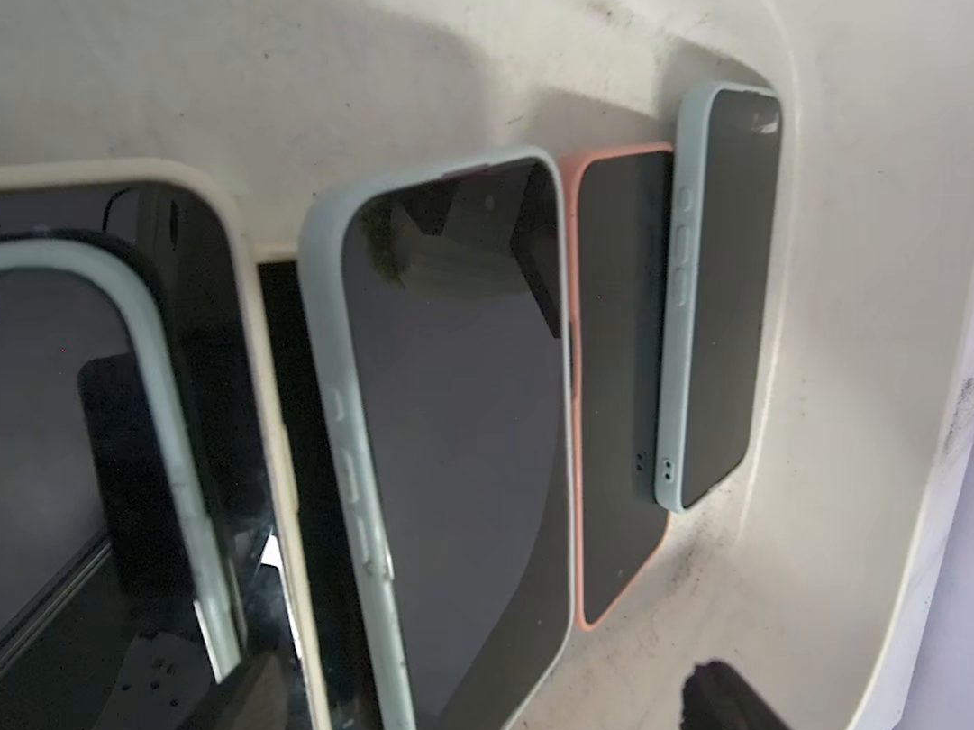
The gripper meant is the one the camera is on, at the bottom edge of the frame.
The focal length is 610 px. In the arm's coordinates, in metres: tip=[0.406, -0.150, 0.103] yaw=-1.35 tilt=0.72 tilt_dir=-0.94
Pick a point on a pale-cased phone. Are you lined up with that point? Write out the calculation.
Pale-cased phone: pixel (455, 477)
Where the gripper would land if lowered vertically: (348, 559)
Error right in the picture: about 0.030 m
Error up in the picture: about 0.010 m
Picture right, in the arm's axes = (cos(yaw), sin(yaw)) = (cos(-1.35), sin(-1.35)) = (0.219, -0.976)
Picture up, in the arm's axes = (-sin(yaw), cos(yaw)) = (0.976, 0.219)
Move = error right * picture right + error up * picture up = 0.030 * (0.219, -0.976) + 0.010 * (0.976, 0.219) = (0.016, -0.027) m
Target = tip + move = (0.406, -0.150) + (0.016, -0.027) = (0.422, -0.177) m
Length of the move = sqrt(0.016^2 + (-0.027)^2) = 0.031 m
Lined up (within 0.02 m)? 0.031 >= 0.02, so no
